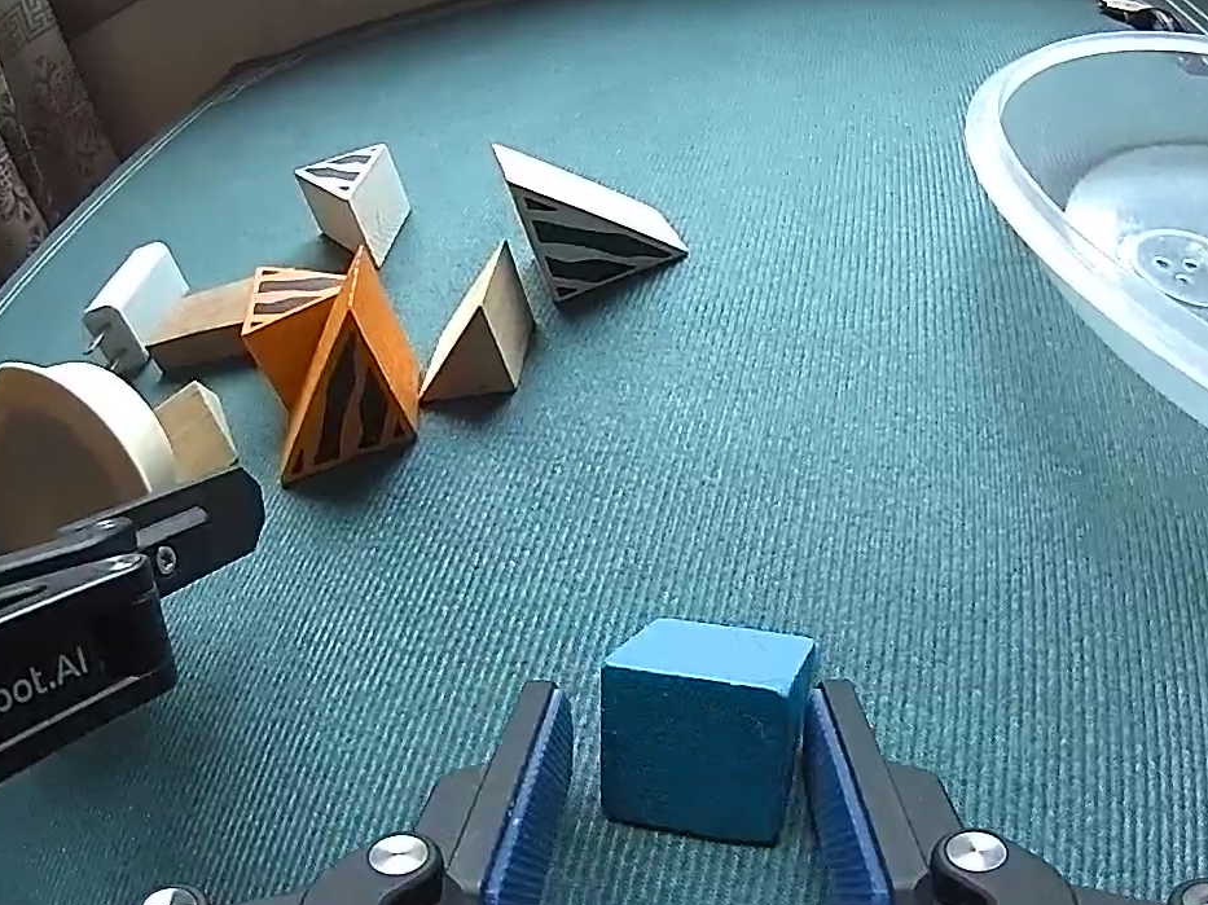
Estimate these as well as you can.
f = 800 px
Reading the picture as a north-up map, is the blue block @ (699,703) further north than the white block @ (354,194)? No.
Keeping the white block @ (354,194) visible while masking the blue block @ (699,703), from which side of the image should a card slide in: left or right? Right.
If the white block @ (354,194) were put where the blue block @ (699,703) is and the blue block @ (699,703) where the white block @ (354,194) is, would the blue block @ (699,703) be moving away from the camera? Yes.
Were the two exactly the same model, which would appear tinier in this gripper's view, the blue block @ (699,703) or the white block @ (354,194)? The white block.
